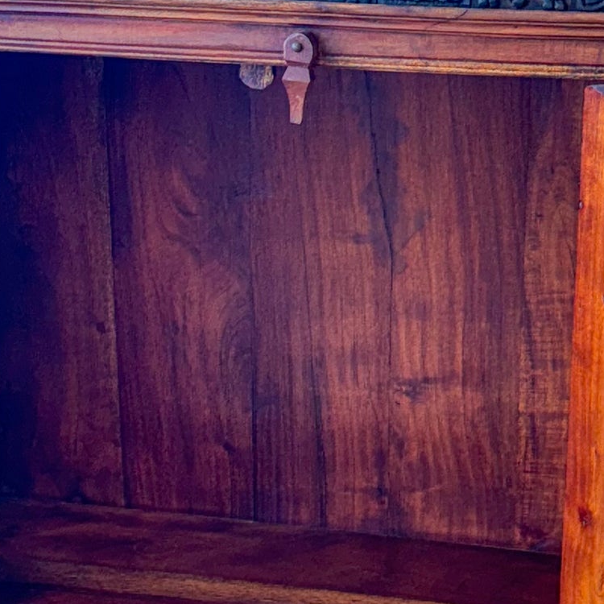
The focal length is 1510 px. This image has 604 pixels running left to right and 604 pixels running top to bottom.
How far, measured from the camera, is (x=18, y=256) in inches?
78.8

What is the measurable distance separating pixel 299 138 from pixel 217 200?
137 mm

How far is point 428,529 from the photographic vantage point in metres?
2.03

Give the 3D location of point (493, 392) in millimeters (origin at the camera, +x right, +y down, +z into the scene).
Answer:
(248, 118, 1961)

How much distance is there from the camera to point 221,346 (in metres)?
2.02

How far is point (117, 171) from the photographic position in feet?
6.38

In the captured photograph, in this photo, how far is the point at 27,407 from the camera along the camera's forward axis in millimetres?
2097

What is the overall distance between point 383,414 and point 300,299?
0.62 ft

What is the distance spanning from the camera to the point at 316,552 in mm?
1967

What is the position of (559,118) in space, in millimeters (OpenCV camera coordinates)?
(311, -221, 1824)

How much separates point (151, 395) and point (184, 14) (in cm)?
71

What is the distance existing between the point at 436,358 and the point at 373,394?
10 centimetres

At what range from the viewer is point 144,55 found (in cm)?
153

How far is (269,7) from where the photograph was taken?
1.47m

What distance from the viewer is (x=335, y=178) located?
1910 millimetres

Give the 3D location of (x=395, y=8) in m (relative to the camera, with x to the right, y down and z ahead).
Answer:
(0.09, -0.28, 1.45)

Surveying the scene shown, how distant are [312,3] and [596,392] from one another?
47cm

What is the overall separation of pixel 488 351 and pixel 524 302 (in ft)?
0.28
